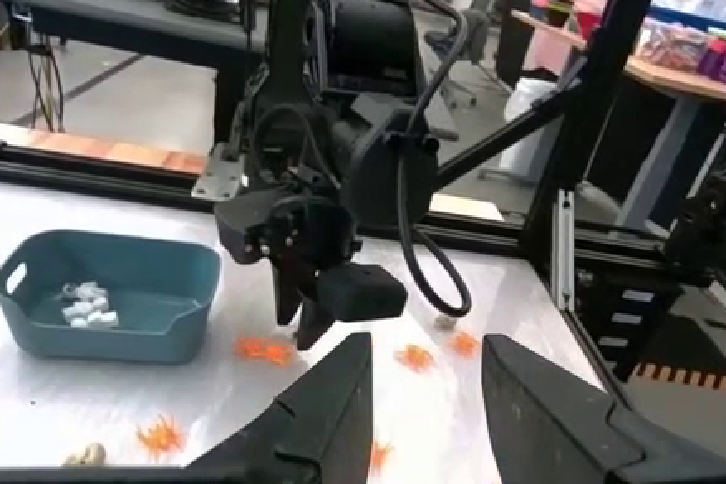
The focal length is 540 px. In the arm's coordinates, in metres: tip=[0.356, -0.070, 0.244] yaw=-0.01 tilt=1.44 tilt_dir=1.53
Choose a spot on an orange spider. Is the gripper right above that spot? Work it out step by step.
Orange spider: pixel (161, 438)
Where the gripper would land: below the image
Error right in the image ≈ -0.111 m
Error up in the image ≈ 0.181 m
Image right, in the arm's axes = (cos(yaw), sin(yaw)) = (cos(-0.01), sin(-0.01)) = (1.000, -0.010)
Image up, in the arm's axes = (-sin(yaw), cos(yaw)) = (0.010, 1.000)
Move = error right × image right + error up × image up = -0.111 × (1.000, -0.010) + 0.181 × (0.010, 1.000) = (-0.109, 0.182) m
Target = tip + move = (0.356, -0.070) + (-0.109, 0.182) = (0.247, 0.112) m
Distance to move = √((-0.109)² + 0.182²) = 0.212 m
Lined up (within 0.02 m)? 0.212 ≥ 0.02, so no
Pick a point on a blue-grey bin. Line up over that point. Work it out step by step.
Blue-grey bin: pixel (156, 274)
Where the gripper would land: below the image
Error right in the image ≈ -0.169 m
Error up in the image ≈ 0.330 m
Image right, in the arm's axes = (cos(yaw), sin(yaw)) = (cos(-0.01), sin(-0.01)) = (1.000, -0.010)
Image up, in the arm's axes = (-sin(yaw), cos(yaw)) = (0.010, 1.000)
Move = error right × image right + error up × image up = -0.169 × (1.000, -0.010) + 0.330 × (0.010, 1.000) = (-0.166, 0.332) m
Target = tip + move = (0.356, -0.070) + (-0.166, 0.332) = (0.190, 0.262) m
Distance to move = √((-0.166)² + 0.332²) = 0.371 m
Lined up before moving (within 0.02 m)? 0.371 ≥ 0.02, so no
